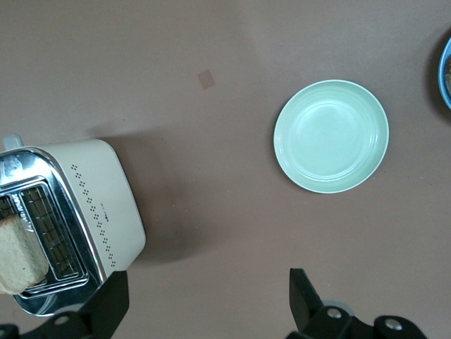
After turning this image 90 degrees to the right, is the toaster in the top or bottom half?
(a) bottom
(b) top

b

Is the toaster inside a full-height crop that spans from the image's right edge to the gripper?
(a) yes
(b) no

b

